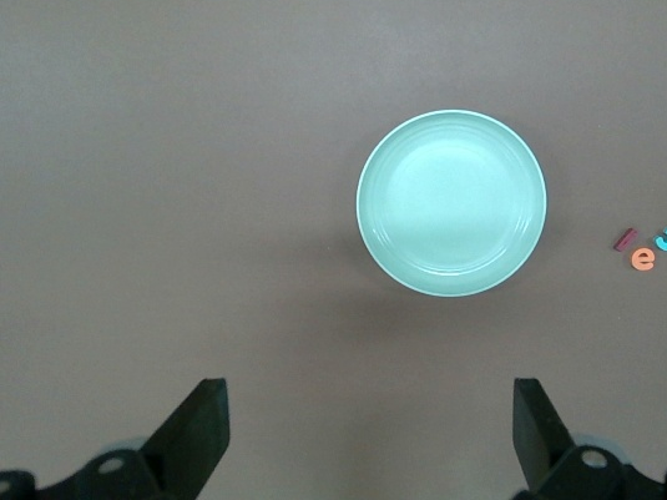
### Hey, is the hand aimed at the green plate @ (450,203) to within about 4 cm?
no

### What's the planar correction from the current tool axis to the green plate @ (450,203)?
right by 6.1 cm, up by 3.3 cm

